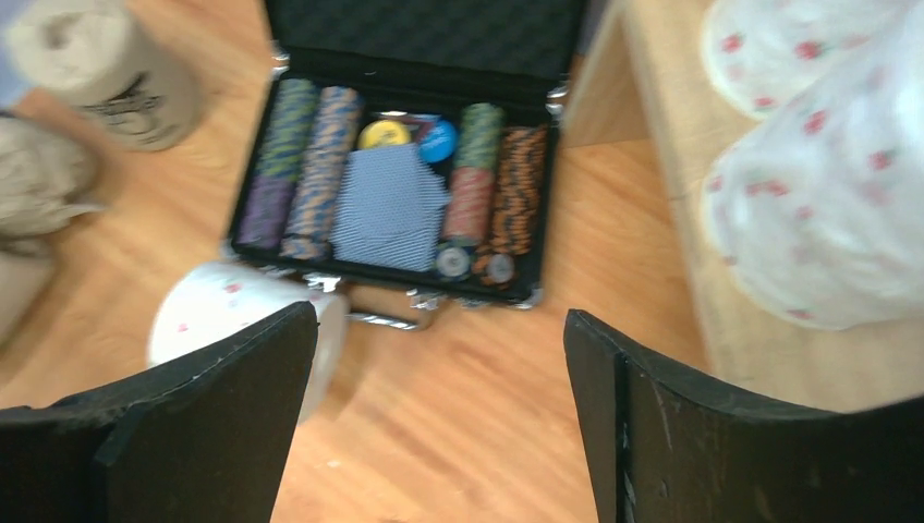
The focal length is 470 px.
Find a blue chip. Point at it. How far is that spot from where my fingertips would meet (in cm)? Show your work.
Where the fingertips would meet: pixel (438, 315), depth ≈ 14.9 cm
Blue chip: pixel (437, 146), depth ≈ 47.6 cm
Ahead = object depth - fingertip depth = 47.6 - 14.9 = 32.7 cm
Right of the fingertips ≈ -1.4 cm
Down from the fingertips ≈ -13.2 cm
Straight-line distance = √(ahead² + right² + down²) = √(32.7² + (-1.4)² + (-13.2)²) = 35.3 cm
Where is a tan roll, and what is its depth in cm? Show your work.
Position in the image: (85, 51)
Opposite edges: (72, 106), (145, 33)
Span in the image = √((145 - 72)² + (106 - 33)²) = 103 px
Real span ≈ 9.0 cm
Depth = focal length × real span / span in the image = 470 × 9.0 / 103 = 41.1 cm
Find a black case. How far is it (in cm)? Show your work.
Position in the image: (434, 57)
Opposite edges: (261, 117), (554, 162)
Span in the image = √((554 - 261)² + (162 - 117)²) = 296 px
Real span ≈ 29.3 cm
Depth = focal length × real span / span in the image = 470 × 29.3 / 296 = 46.5 cm
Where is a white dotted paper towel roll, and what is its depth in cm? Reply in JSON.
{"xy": [226, 294], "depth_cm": 36.0}
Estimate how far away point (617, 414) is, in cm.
10.0
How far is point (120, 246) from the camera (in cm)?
47.3
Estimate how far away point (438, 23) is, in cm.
43.7
